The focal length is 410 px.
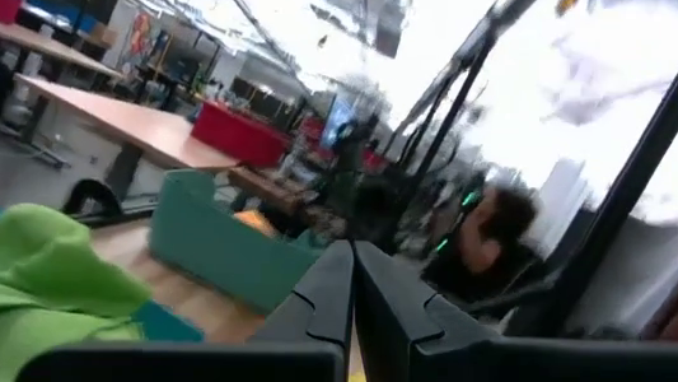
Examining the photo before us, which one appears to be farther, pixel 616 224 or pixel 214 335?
pixel 616 224

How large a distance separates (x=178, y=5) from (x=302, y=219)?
14.756 feet

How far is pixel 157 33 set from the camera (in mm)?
5042

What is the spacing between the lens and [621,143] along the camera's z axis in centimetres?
406.9

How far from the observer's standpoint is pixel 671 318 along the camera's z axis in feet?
7.746

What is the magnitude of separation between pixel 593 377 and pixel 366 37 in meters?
5.273

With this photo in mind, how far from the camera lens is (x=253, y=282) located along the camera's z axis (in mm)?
598

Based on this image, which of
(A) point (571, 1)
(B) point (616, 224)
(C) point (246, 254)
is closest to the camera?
(C) point (246, 254)

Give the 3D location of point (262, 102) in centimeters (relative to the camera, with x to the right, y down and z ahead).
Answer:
(-98.3, -112.9, 522.2)

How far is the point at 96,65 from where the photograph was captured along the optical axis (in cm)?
313.9

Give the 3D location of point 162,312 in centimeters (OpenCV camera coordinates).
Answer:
(-16.3, 11.2, 37.0)

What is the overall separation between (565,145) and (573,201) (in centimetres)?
64.2

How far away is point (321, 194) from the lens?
199.9 cm

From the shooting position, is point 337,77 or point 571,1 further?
point 337,77

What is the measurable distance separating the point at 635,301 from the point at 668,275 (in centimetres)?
23.6

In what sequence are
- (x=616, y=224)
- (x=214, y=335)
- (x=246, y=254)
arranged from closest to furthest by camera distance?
(x=214, y=335)
(x=246, y=254)
(x=616, y=224)

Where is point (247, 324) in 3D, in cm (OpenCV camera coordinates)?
(-12.8, 18.4, 56.4)

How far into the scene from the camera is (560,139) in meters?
4.366

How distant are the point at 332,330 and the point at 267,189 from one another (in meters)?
1.793

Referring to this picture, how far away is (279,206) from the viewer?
1799mm

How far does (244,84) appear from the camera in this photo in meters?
5.217

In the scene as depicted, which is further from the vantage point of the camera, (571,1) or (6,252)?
(571,1)

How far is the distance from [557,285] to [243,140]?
1721mm
